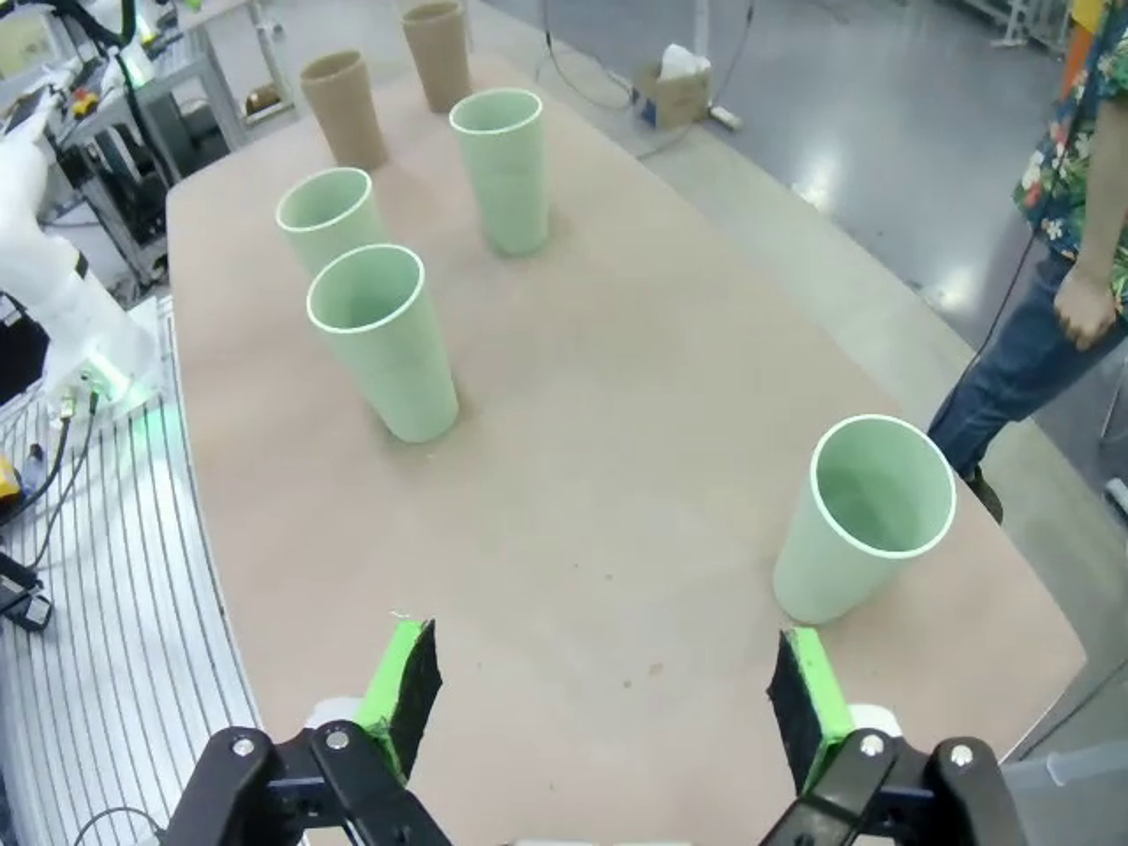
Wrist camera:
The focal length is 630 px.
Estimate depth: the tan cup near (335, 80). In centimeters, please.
63.8 cm.
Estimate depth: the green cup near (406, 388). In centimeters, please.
47.1 cm.
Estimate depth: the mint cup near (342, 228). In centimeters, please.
47.8 cm.
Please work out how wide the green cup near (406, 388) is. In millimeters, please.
78 mm.
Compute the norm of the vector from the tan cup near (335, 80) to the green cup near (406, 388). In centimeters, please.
45.7 cm.
